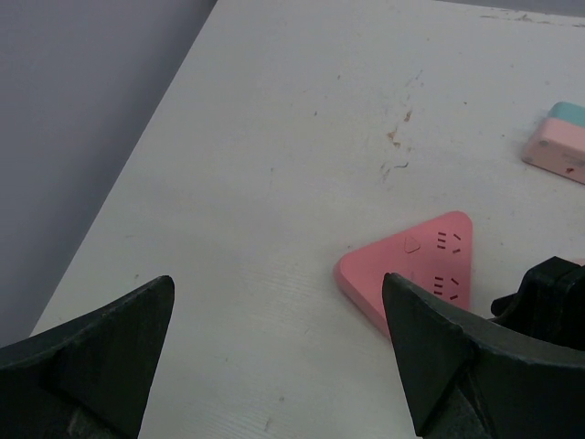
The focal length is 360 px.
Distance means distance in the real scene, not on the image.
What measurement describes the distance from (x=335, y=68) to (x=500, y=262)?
299mm

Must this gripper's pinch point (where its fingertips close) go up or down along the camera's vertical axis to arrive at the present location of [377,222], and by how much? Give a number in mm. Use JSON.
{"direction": "up", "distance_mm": 24}

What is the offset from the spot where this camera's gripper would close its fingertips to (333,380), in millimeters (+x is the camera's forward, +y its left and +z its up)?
(165, -39, -115)

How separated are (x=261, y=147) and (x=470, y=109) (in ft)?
0.80

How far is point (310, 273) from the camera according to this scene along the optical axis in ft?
1.16

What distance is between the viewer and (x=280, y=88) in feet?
1.47

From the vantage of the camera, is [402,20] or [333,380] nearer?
[333,380]

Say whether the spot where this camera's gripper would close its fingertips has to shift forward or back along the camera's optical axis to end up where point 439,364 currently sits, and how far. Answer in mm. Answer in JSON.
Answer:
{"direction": "back", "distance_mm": 52}

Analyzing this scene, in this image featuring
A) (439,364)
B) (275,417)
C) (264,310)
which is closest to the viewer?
(439,364)

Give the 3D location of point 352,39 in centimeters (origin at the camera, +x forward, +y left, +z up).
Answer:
(46.8, -7.1, 24.1)

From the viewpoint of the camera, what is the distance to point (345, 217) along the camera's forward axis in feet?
1.22

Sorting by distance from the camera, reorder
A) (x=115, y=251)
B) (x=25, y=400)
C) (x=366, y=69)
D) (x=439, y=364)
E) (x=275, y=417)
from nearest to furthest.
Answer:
(x=25, y=400) → (x=439, y=364) → (x=275, y=417) → (x=115, y=251) → (x=366, y=69)

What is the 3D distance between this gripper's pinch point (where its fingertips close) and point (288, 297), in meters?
0.20

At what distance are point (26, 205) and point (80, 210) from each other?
0.213 feet

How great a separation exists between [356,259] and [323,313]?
69 millimetres

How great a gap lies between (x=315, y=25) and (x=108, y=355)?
1.650 ft

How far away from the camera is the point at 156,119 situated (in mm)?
452

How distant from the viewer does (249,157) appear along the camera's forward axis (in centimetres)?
41.3

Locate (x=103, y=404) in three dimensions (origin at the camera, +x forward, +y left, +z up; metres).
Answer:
(0.091, 0.051, -0.047)

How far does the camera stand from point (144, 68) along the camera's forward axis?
18.65 inches

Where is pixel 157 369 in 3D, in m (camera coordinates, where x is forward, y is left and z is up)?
(0.333, 0.133, -0.139)

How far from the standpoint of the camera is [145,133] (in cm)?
44.5

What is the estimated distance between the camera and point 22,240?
0.37 meters

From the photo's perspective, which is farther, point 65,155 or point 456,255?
point 65,155

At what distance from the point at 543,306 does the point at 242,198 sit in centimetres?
30.2

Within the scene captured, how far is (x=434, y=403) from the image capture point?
99mm

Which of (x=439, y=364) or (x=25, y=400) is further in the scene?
(x=439, y=364)
